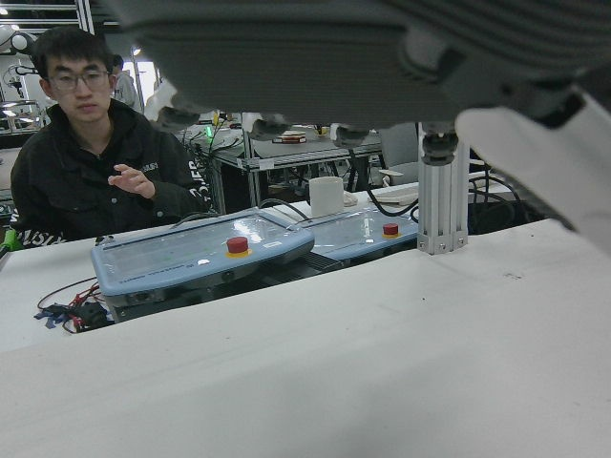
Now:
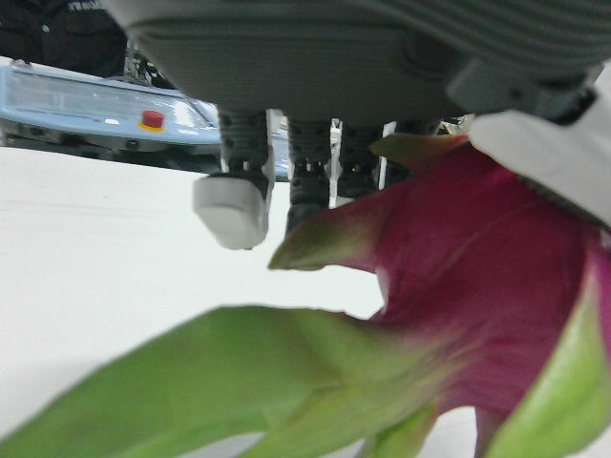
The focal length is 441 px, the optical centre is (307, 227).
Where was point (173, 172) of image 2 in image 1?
[275, 288]
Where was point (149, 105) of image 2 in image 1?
[227, 233]
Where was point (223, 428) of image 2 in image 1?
out of view
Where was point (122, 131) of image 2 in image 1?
[215, 266]
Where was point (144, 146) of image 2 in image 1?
[239, 273]
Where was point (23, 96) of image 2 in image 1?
[120, 268]
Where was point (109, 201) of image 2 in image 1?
[232, 342]
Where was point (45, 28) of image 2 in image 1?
[113, 200]
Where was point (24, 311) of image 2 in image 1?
out of view
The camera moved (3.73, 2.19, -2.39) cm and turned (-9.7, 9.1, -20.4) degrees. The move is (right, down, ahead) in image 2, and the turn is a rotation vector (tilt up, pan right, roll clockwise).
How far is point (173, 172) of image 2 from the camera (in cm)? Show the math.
Same point in image 1: (275, 288)
Lens distortion: small
Without the rotation = (275, 288) rotated by (9.7, -9.1, 20.4) degrees = (198, 187)
Parallax in x = 198 − 173 = 25 px
Pixels from centre = 198 − 307 = -109 px
Depth = (focal length × move right − pixels from centre × move ahead) ÷ parallax = (441 × 3.73 − (-109) × (-2.39)) ÷ 25 = (1644.93 − 260.51) ÷ 25 = 1384.42 ÷ 25 = 55.4 cm
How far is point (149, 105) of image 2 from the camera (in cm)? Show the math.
Same point in image 1: (227, 233)
Lens distortion: small
Without the rotation = (227, 233) rotated by (9.7, -9.1, 20.4) degrees = (168, 115)
Parallax in x = 168 − 149 = 19 px
Pixels from centre = 168 − 307 = -139 px
Depth = (focal length × move right − pixels from centre × move ahead) ÷ parallax = (441 × 3.73 − (-139) × (-2.39)) ÷ 19 = (1644.93 − 332.21) ÷ 19 = 1312.72 ÷ 19 = 69.1 cm
